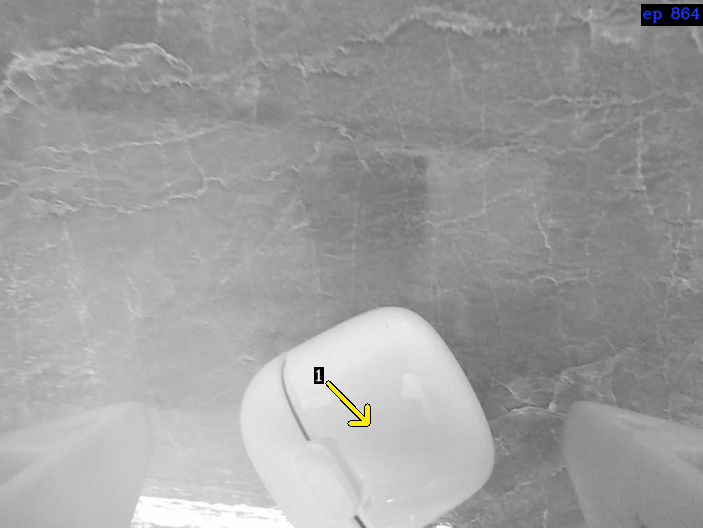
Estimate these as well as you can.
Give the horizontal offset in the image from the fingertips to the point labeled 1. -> 0.002 metres to the right.
